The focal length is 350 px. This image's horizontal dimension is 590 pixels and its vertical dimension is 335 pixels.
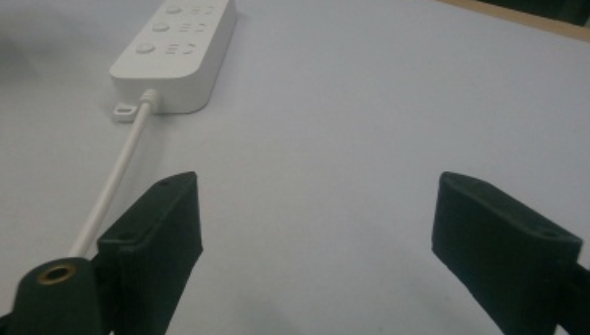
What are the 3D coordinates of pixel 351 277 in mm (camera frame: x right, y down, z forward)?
(26, 52, 163)

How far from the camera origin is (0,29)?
371 millimetres

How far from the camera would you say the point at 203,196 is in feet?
0.649

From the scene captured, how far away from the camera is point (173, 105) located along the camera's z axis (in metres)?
0.248

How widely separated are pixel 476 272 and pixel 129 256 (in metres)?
0.082

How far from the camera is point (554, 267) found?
7.3cm

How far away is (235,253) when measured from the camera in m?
0.171

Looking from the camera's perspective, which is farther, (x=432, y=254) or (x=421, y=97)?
(x=421, y=97)

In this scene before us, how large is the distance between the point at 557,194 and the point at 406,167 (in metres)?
0.084

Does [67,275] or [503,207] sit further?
[503,207]

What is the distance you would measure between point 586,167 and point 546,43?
7.52 inches

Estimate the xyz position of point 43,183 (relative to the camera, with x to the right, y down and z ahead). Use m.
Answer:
(-0.155, 0.010, 0.202)

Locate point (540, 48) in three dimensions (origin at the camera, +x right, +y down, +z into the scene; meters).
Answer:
(0.236, -0.115, 0.343)

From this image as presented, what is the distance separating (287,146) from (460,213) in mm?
148

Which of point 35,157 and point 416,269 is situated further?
point 35,157

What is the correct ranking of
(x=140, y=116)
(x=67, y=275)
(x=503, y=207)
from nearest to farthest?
(x=67, y=275), (x=503, y=207), (x=140, y=116)

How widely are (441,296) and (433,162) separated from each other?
9.1cm

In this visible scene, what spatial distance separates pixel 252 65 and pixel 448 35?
20.6 cm

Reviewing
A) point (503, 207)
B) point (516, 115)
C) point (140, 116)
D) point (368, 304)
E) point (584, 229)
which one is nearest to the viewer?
point (503, 207)

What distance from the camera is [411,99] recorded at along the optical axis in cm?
27.4

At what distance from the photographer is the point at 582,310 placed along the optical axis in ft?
0.227

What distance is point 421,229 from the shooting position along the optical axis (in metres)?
0.183

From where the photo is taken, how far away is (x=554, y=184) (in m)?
0.209
